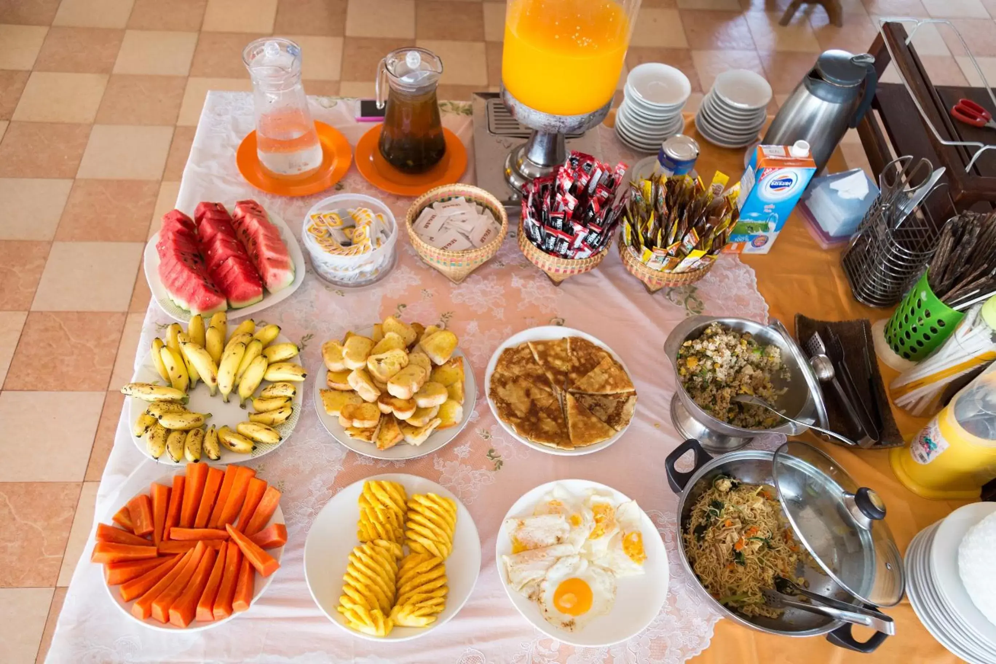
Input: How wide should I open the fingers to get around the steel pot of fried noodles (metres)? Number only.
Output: 0.25
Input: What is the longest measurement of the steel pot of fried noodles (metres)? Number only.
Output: 0.38
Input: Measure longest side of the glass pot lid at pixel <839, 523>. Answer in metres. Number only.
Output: 0.26
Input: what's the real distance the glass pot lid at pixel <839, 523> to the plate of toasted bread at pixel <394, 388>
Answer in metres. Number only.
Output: 0.65
